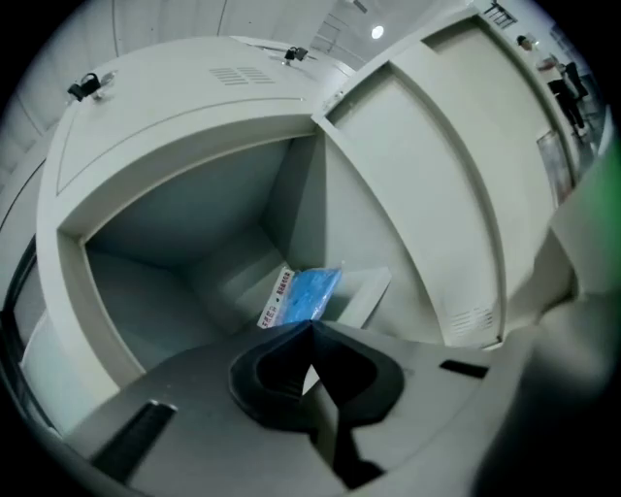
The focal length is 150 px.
Depth-wise, point (x=368, y=212) or point (x=192, y=293): which comes first? Reply in plain English. -> Pretty sure it's point (x=368, y=212).
Depth-wise, point (x=198, y=272) or point (x=389, y=266): which comes first? Reply in plain English. -> Pretty sure it's point (x=389, y=266).
Depth-wise, point (x=389, y=317) or point (x=263, y=204): which comes first? Reply in plain English. -> Pretty sure it's point (x=389, y=317).
How far from the camera would you say point (x=263, y=224) is? Reply in plain English. -> 47.1 centimeters, roughly.
What's the distance between point (x=368, y=212) and point (x=198, y=272)? Reply in plain English. -> Looks like 47.1 centimeters.
